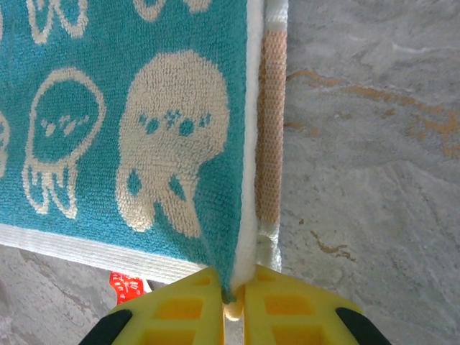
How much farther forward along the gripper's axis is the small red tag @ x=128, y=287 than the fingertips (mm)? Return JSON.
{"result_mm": 22}
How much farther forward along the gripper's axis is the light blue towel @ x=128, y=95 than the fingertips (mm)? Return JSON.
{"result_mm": 40}
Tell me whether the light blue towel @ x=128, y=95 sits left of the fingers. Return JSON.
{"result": true}
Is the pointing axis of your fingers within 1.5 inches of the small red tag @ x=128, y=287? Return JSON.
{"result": false}
